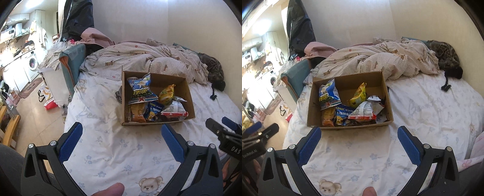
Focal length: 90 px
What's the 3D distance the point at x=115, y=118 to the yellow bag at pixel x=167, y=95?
21.9 centimetres
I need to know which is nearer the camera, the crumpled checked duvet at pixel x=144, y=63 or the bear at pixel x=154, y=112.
the bear
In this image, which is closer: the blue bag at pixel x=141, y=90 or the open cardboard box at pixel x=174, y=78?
the blue bag
